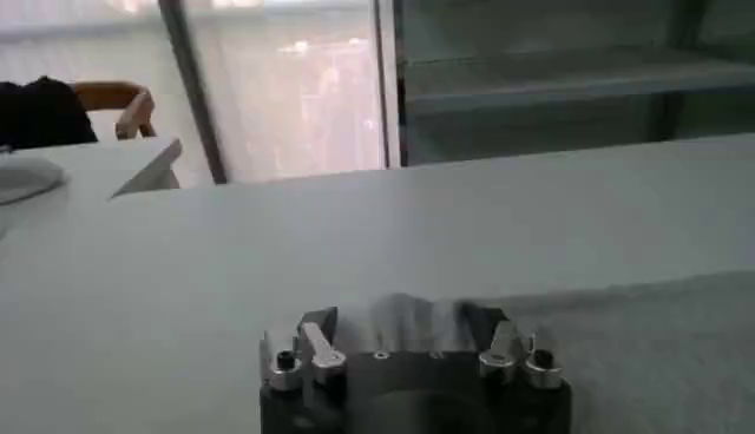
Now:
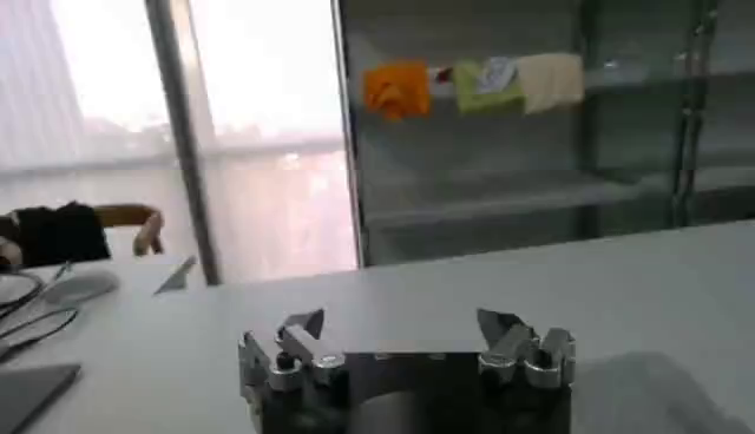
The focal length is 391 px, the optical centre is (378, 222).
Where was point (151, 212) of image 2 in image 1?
[136, 93]
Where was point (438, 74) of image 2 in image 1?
out of view
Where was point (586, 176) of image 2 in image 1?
[686, 54]
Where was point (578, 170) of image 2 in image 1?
[671, 47]
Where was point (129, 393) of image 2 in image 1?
[24, 386]
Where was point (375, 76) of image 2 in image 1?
out of view
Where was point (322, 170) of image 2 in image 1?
[343, 43]
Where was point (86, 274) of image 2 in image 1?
[13, 162]
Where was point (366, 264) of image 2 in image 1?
[402, 160]
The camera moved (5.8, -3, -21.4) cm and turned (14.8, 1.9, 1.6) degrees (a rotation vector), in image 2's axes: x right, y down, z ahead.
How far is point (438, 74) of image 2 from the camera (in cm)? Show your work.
In image 1: out of view, so can't triangulate
Depth by eye ≈ 114.7 cm
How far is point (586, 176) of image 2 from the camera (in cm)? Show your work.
In image 1: (686, 54)
Lens distortion: small
Corrected for the turn = (686, 54) rotated by (-14.8, -1.9, -1.6) degrees = (641, 159)
Parallax in x = 641 - 586 = 55 px
Pixels from centre = 641 - 378 = 263 px
Depth = (focal length × move right - pixels from centre × move ahead) / parallax = (391 × 5.8 - 263 × (-21.4)) / 55 = (2267.8 - (-5628.2)) / 55 = 7896 / 55 = 143.6 cm
